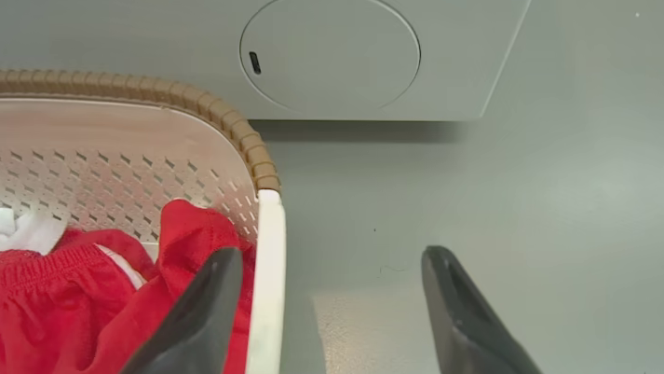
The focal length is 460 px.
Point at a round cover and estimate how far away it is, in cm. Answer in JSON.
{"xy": [328, 51], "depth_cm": 26.3}
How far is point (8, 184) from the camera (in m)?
0.264
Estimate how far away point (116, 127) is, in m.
0.217
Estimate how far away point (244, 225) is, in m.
0.245
